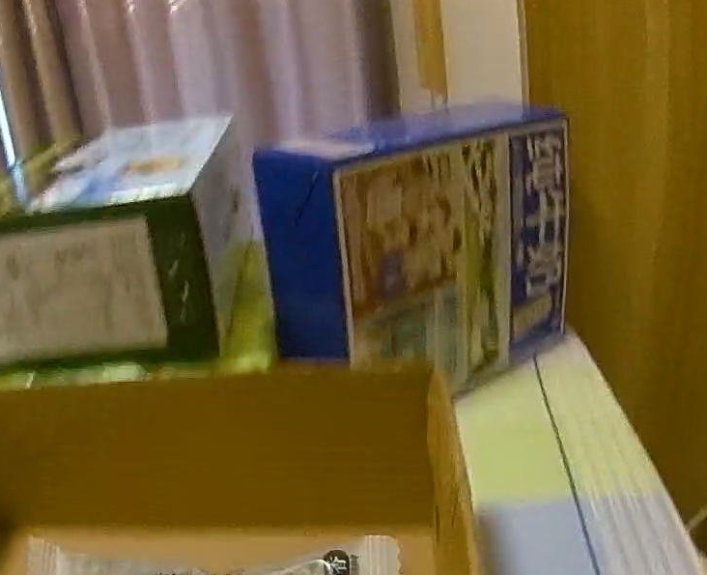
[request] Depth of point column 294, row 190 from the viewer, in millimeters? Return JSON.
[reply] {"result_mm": 504}
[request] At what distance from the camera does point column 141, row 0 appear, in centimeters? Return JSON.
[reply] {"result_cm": 135.5}
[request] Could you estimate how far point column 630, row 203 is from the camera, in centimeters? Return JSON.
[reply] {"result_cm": 72.1}
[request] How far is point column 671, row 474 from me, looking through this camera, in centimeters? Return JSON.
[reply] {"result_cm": 86.0}
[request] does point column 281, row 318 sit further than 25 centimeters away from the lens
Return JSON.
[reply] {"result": true}
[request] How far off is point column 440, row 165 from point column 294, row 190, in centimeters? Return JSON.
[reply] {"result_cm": 11.4}
